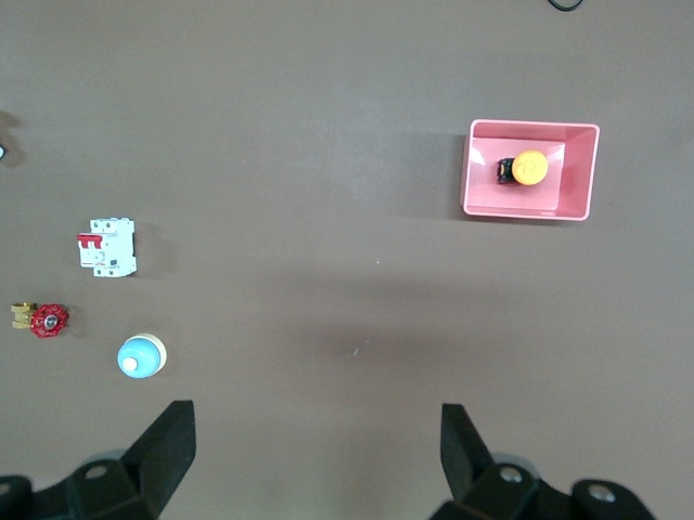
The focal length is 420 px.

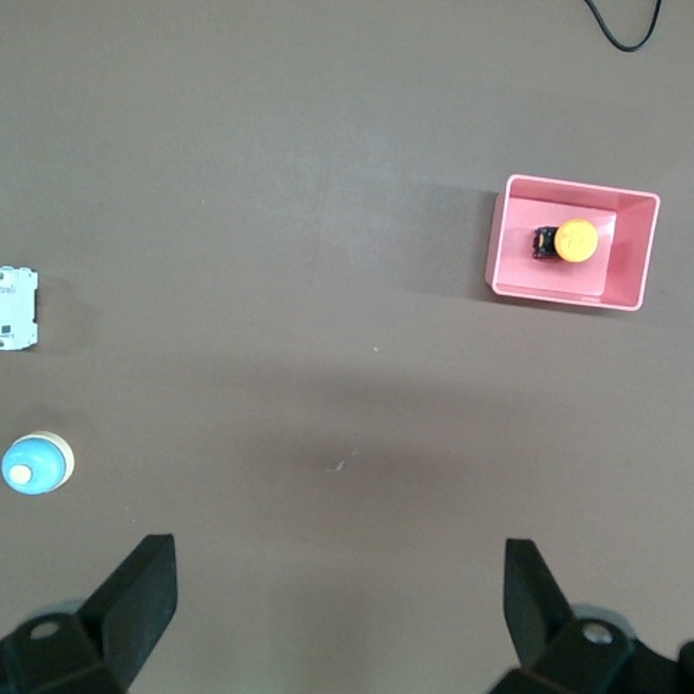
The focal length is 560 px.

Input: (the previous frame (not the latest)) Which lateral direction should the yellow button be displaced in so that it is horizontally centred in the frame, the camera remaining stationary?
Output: left
